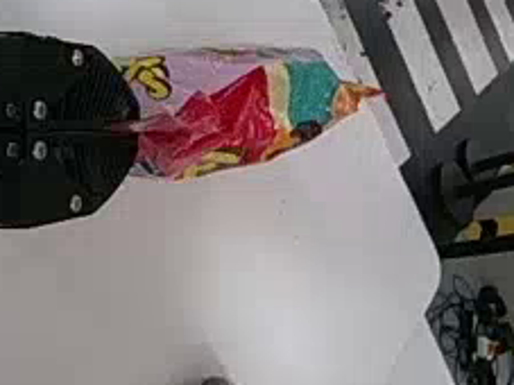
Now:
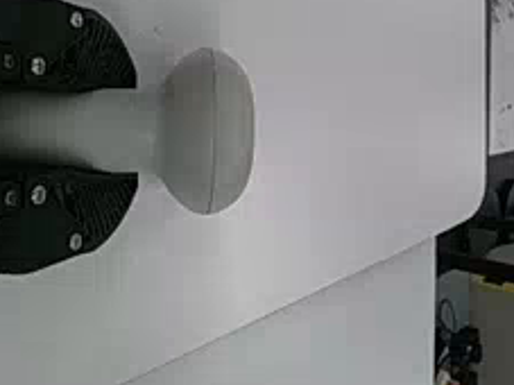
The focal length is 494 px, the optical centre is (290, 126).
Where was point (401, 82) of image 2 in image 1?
[345, 244]
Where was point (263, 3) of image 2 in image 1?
[232, 284]
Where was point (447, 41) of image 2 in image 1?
[363, 183]
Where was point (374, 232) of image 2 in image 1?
[374, 366]
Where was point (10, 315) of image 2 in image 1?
out of view
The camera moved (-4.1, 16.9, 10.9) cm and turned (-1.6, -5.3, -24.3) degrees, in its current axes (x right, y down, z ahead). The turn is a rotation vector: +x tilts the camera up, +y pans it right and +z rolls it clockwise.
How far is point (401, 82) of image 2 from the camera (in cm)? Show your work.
In image 1: (345, 244)
Lens distortion: small
Without the rotation = (345, 244) rotated by (1.6, 5.3, 24.3) degrees = (339, 253)
Shift in y = 253 − 82 = 171 px
Pixels from centre = 253 − 126 = 127 px
Depth = (focal length × move down − pixels from centre × move ahead) ÷ shift = (494 × 16.9 − 127 × 10.9) ÷ 171 = (8348.6 − 1384.3) ÷ 171 = 6964.3 ÷ 171 = 40.7 cm
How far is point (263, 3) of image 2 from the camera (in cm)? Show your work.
In image 1: (232, 284)
Lens distortion: small
Without the rotation = (232, 284) rotated by (1.6, 5.3, 24.3) degrees = (221, 240)
Shift in y = 240 − 3 = 237 px
Pixels from centre = 240 − 126 = 114 px
Depth = (focal length × move down − pixels from centre × move ahead) ÷ shift = (494 × 16.9 − 114 × 10.9) ÷ 237 = (8348.6 − 1242.6) ÷ 237 = 7106 ÷ 237 = 30.0 cm
